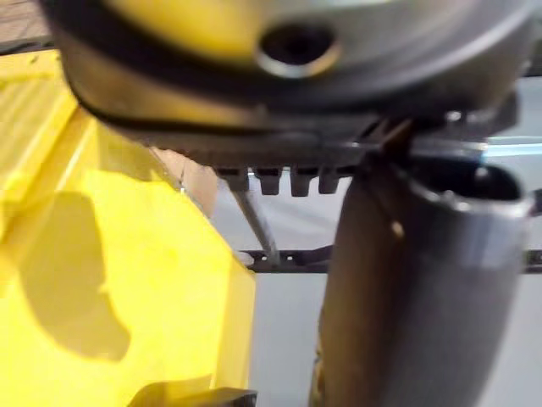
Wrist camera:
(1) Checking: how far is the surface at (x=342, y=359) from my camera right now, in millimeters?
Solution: That's 71 mm.
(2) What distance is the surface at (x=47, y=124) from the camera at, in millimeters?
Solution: That's 103 mm.
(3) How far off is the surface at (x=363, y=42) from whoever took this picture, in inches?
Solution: The depth is 1.7 in.
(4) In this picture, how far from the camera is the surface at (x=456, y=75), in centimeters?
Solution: Looks like 4.4 cm.
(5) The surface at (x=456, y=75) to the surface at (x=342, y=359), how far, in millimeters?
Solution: It comes to 71 mm.
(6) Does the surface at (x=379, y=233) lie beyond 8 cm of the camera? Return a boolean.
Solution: False
